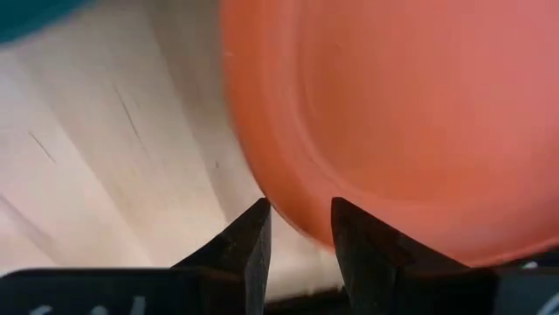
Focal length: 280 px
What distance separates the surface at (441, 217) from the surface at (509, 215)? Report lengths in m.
0.037 metres

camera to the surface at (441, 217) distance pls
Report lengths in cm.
14.3 centimetres

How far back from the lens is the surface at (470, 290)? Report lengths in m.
0.039 metres

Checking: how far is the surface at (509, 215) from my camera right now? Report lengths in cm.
14.6 centimetres

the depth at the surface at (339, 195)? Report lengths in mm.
127 millimetres

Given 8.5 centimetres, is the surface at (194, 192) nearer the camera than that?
No

